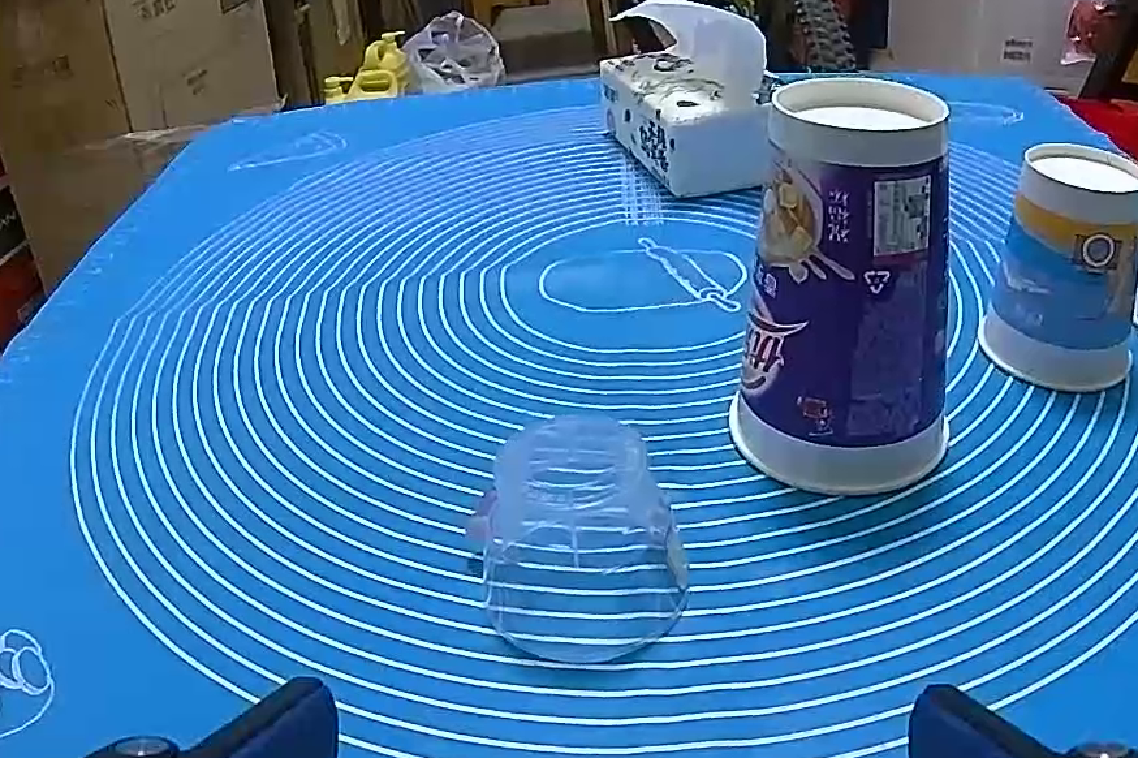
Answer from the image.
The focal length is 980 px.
| width of the tall purple paper cup at <843, 289> in scene | 6.3cm |
